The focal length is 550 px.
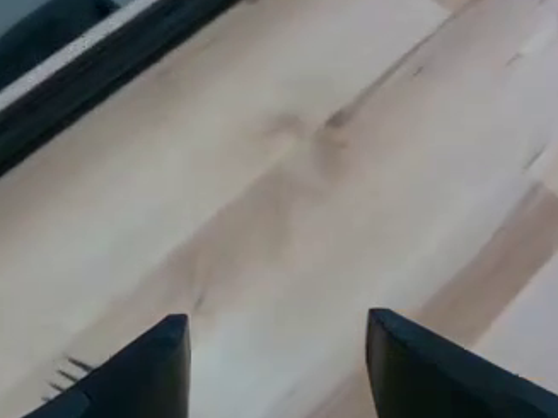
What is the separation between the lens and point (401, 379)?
9.0cm

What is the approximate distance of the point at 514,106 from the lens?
1.064ft

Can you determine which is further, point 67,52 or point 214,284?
point 67,52

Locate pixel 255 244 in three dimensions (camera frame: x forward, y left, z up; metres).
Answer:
(0.276, 0.013, -0.018)

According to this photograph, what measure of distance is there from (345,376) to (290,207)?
8.7 centimetres

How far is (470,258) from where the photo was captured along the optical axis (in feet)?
0.930

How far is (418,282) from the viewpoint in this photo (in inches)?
10.85

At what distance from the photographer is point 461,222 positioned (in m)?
0.291

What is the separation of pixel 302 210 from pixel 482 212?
9.2 cm

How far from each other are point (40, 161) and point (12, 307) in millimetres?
80

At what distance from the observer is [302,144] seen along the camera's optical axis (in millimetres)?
302

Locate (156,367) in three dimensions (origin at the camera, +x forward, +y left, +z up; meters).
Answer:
(0.077, 0.018, -0.023)

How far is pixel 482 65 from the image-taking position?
33.4 cm

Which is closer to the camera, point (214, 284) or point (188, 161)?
point (214, 284)

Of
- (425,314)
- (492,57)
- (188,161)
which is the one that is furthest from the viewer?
(492,57)

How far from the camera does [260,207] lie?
28.4 centimetres

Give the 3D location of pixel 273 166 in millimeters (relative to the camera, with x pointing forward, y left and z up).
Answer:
(295, 4, 22)

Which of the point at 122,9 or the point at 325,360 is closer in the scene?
the point at 325,360

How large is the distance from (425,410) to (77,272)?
0.708 feet

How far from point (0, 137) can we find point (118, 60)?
0.248ft

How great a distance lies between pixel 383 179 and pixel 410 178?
0.048ft

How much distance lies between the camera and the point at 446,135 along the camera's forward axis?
312mm

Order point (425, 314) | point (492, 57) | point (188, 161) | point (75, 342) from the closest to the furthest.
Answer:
point (75, 342) → point (425, 314) → point (188, 161) → point (492, 57)
